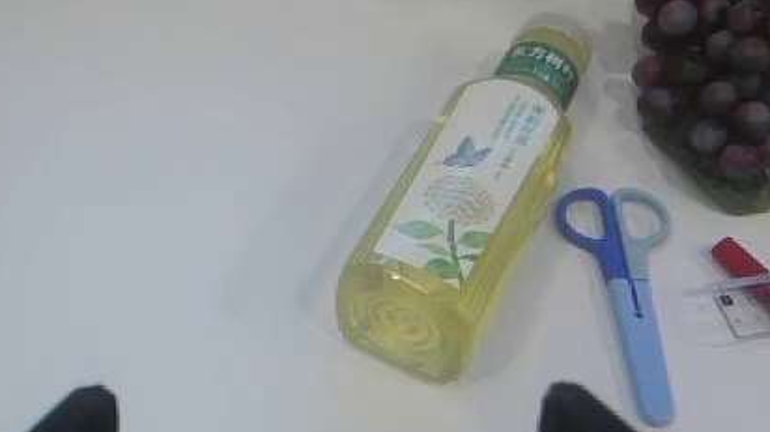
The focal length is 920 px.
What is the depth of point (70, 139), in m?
0.467
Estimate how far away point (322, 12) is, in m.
0.537
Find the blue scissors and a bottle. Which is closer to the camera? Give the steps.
Blue scissors: pixel (623, 283), depth ≈ 42.0 cm
Bottle: pixel (464, 221), depth ≈ 36.8 cm
Compare the depths: 36.8 < 42.0
Answer: bottle
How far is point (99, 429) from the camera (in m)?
0.108
